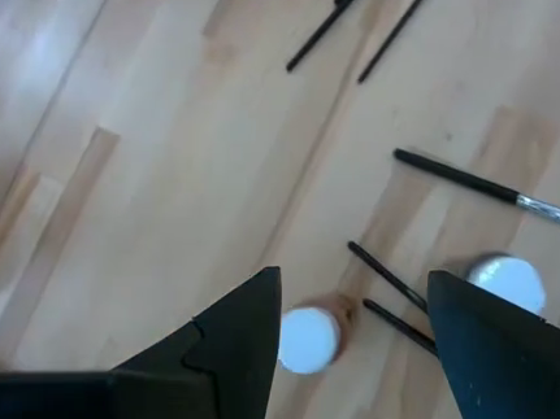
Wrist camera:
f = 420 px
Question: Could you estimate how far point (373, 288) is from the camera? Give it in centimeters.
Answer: 27.0

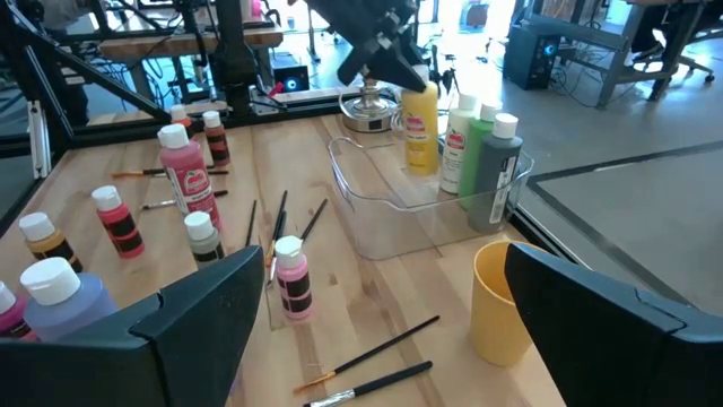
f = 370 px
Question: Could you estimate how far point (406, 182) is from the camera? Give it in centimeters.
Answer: 63.7

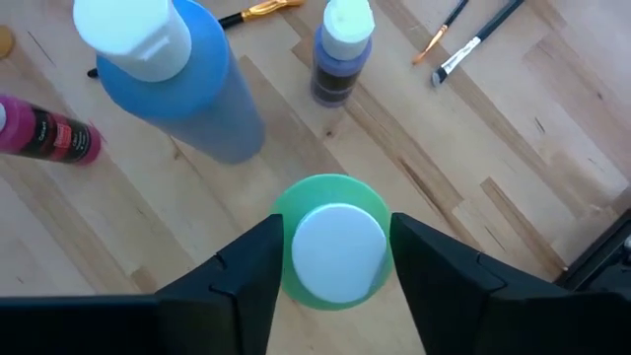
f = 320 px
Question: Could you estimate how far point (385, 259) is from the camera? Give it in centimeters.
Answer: 9.7

